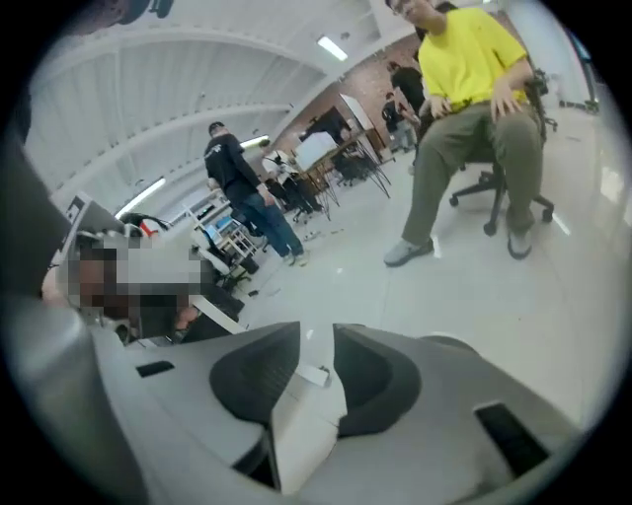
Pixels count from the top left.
Operator: For this image, determine the depth of the spot at (350,271). In millimeters, please. Format: JSON
Robot: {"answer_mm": 1020}
Operator: What's the distance from my viewpoint to the spot at (385,171)? In millimeters, please. Format: JSON
Robot: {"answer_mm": 2423}
Operator: What's nearer the camera in this picture, the spot at (418,268) or the spot at (336,287)? Format: JSON
Robot: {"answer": "spot at (418,268)"}
Operator: depth from camera for the spot at (402,248)
In millimeters, please. Format: JSON
Robot: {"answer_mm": 746}
Operator: Between the spot at (342,121) and the spot at (377,193), what's closest to the camera? Format: JSON
Robot: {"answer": "spot at (377,193)"}
Operator: Please give distance of the spot at (418,268) from the spot at (385,171). In millimeters, please. Format: JSON
Robot: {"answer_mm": 2442}
